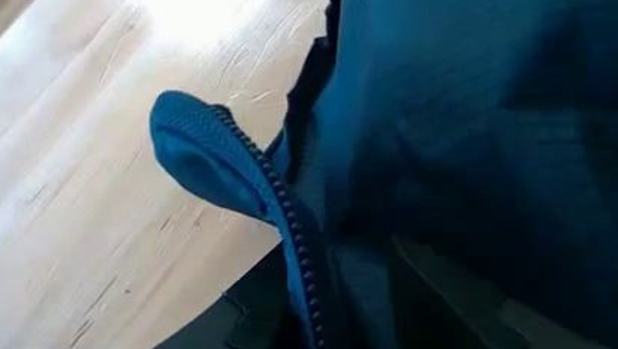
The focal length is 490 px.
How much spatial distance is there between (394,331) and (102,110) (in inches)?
9.49

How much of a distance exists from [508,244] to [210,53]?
201mm

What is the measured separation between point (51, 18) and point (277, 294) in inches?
13.58

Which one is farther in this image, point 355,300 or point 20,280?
point 20,280

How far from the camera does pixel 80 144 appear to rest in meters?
0.275

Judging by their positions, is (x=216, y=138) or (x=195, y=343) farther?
(x=216, y=138)

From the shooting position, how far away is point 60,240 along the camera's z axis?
251 millimetres

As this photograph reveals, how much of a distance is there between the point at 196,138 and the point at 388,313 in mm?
63

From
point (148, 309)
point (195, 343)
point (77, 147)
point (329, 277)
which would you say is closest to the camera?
point (195, 343)

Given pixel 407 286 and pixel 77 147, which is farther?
pixel 77 147

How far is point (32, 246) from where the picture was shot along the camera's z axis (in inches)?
10.10

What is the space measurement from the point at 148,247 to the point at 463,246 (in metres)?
0.159

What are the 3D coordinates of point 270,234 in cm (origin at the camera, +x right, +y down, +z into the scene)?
(-1.7, 2.6, 20.9)

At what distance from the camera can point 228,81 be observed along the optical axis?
254mm

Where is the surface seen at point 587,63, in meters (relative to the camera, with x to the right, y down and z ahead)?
(0.068, -0.027, 0.118)

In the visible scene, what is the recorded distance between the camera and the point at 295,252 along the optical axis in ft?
0.286

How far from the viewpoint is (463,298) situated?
74mm

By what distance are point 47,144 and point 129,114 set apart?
5.9 cm

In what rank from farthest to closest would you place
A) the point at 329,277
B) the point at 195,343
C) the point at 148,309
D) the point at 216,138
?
the point at 148,309, the point at 216,138, the point at 329,277, the point at 195,343

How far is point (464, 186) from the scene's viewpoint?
0.393 ft

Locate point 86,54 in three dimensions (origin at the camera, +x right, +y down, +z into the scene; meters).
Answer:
(-0.143, -0.077, 0.307)

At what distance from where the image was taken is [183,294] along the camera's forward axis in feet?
0.697

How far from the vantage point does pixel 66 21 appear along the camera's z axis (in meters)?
0.331
